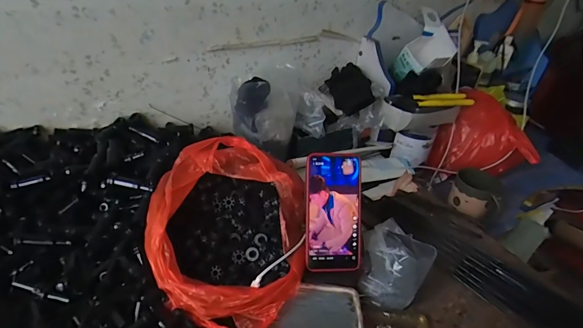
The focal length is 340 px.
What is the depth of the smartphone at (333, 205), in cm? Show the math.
Opposite edges: (334, 153), (333, 271)
Real size across the view: about 16.6 cm
Apparent size = sqrt((334 - 333)^2 + (271 - 153)^2) = 118 px
Depth = focal length * real size / apparent size = 340 * 16.6 / 118 = 47.8 cm
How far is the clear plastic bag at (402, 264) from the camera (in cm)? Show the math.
Opposite edges: (408, 234), (370, 302)
Real size across the view: about 12.0 cm
Apparent size = sqrt((408 - 370)^2 + (302 - 234)^2) = 78 px
Depth = focal length * real size / apparent size = 340 * 12.0 / 78 = 52.3 cm
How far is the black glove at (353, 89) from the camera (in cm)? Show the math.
Opposite edges: (335, 66), (357, 112)
Real size across the view: about 11.6 cm
Apparent size = sqrt((357 - 335)^2 + (112 - 66)^2) = 51 px
Depth = focal length * real size / apparent size = 340 * 11.6 / 51 = 77.3 cm
